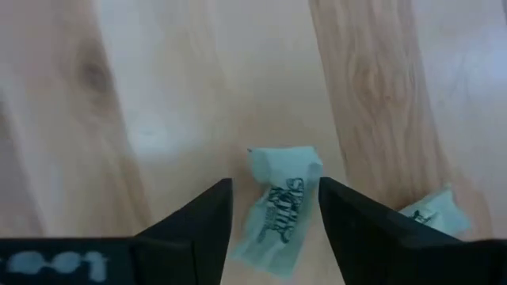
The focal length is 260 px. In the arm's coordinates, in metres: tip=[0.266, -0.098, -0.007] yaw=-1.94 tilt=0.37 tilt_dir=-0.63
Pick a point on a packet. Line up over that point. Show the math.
Packet: pixel (276, 210)
Where the gripper would land: (279, 190)
Gap right in the image ~ -0.001 m
Gap up in the image ~ -0.008 m
Image right, in the arm's axes = (cos(yaw), sin(yaw)) = (cos(-1.94), sin(-1.94)) = (-0.361, -0.933)
Image up, in the arm's axes = (-sin(yaw), cos(yaw)) = (0.933, -0.361)
Move = gap right * image right + gap up * image up = -0.001 * (-0.361, -0.933) + (-0.008) * (0.933, -0.361) = (-0.007, 0.004) m
New position = tip + move = (0.266, -0.098) + (-0.007, 0.004) = (0.259, -0.094) m
Distance to move = sqrt((-0.007)**2 + 0.004**2) = 0.008 m
Lined up to begin with (within 0.02 m)? 0.008 < 0.02, so yes
